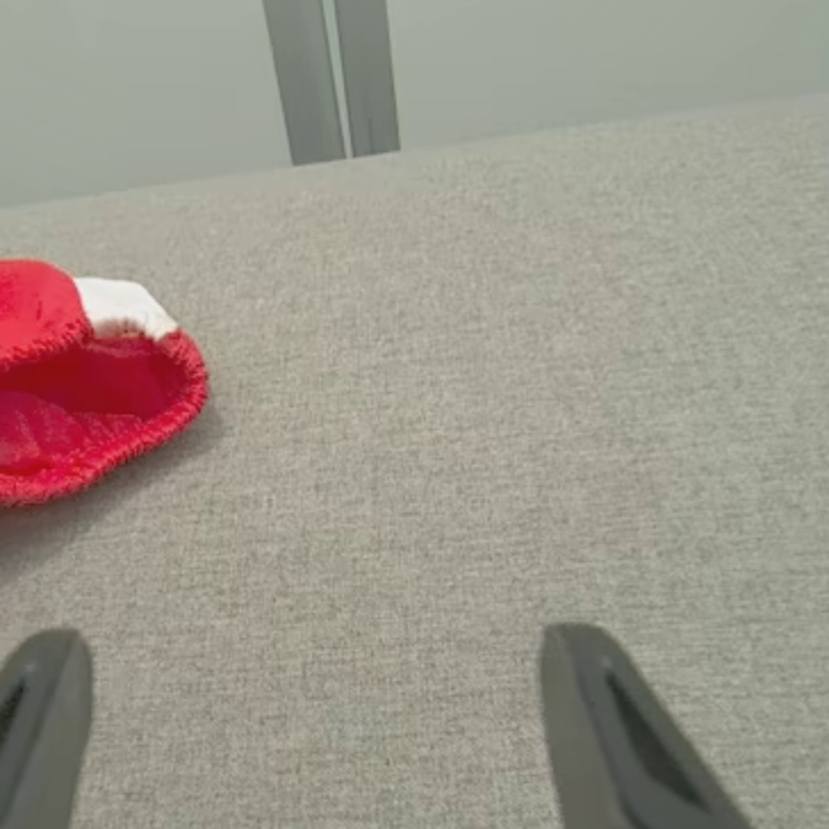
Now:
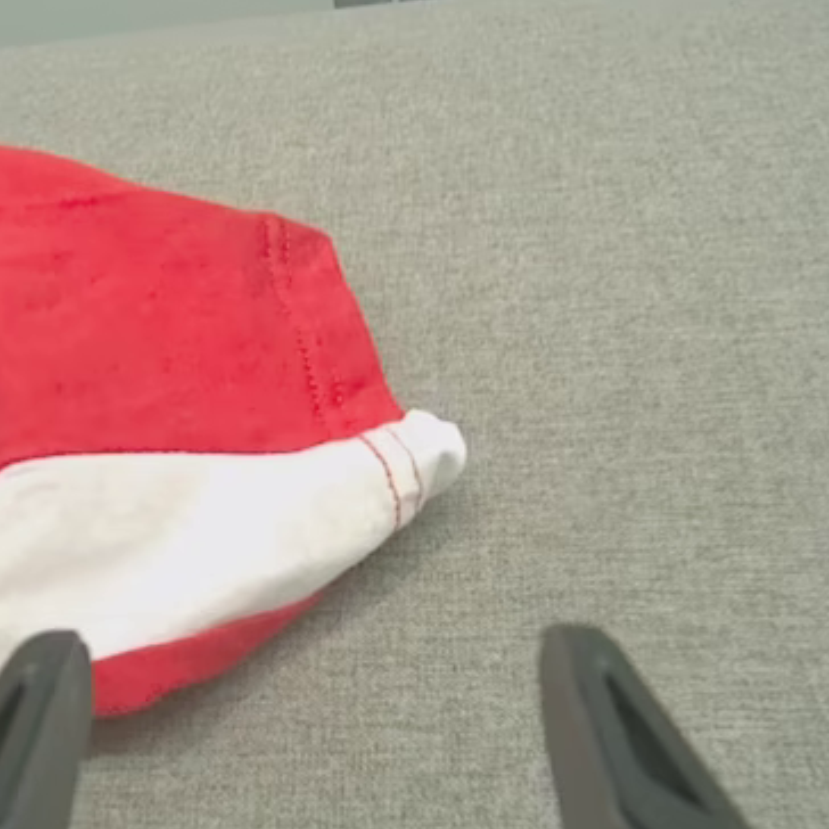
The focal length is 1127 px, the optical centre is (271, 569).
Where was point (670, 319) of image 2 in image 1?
[577, 443]
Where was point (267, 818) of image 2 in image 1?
out of view
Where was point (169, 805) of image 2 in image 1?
out of view
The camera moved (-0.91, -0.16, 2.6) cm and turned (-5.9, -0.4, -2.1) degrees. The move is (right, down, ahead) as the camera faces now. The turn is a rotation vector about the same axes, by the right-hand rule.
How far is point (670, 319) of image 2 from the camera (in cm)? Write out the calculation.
Same point in image 1: (577, 443)
Lens distortion: small
With the camera's turn undone = (577, 443) rotated by (5.9, 0.4, 2.1) degrees = (597, 335)
Shift in x = 597 − 670 = -73 px
Pixels from centre = 597 − 271 = 326 px
Depth = (focal length × move right − pixels from centre × move ahead) ÷ shift = (1127 × (-0.91) − 326 × 2.6) ÷ (-73) = (-1025.57 − 847.6) ÷ (-73) = -1873.17 ÷ (-73) = 25.7 cm
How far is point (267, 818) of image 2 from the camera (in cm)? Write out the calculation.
Same point in image 1: out of view, so can't triangulate
Depth ≈ 19.1 cm
